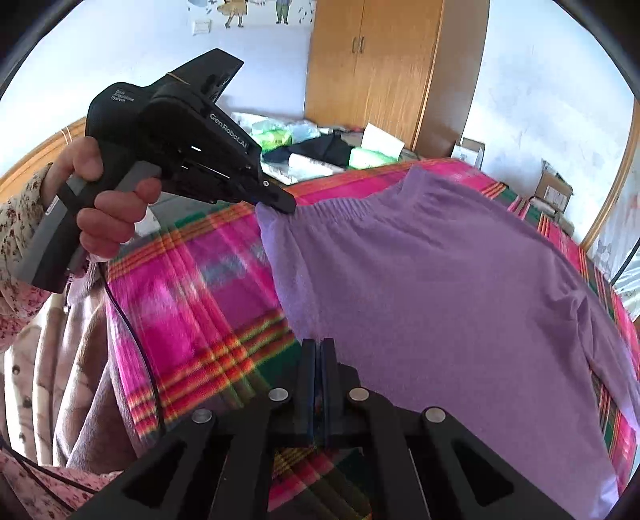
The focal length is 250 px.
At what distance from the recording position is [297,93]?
119.5 centimetres

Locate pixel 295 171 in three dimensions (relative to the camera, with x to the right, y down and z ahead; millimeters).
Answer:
(-57, -282, 589)

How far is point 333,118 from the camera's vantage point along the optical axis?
45.41 inches

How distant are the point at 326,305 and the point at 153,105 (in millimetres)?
166

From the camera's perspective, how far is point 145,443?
94 mm

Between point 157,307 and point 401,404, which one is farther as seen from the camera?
point 157,307

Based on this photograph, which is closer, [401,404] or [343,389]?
[343,389]

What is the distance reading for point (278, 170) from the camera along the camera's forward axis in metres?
0.59

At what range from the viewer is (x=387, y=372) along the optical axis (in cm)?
13.8

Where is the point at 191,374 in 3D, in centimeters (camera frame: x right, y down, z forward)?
(-7.8, 5.8, 13.0)

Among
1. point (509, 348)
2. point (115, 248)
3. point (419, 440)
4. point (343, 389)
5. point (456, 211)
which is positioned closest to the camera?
point (419, 440)

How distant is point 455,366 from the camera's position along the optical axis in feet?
0.45

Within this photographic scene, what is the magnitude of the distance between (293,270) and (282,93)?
149.3cm

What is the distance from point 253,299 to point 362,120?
1200 mm

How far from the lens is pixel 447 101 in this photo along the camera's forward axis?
801 mm

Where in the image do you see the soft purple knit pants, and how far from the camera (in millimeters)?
(459, 288), 184 millimeters

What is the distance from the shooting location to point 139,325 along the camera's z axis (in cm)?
14.5

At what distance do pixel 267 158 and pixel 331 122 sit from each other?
0.82 meters
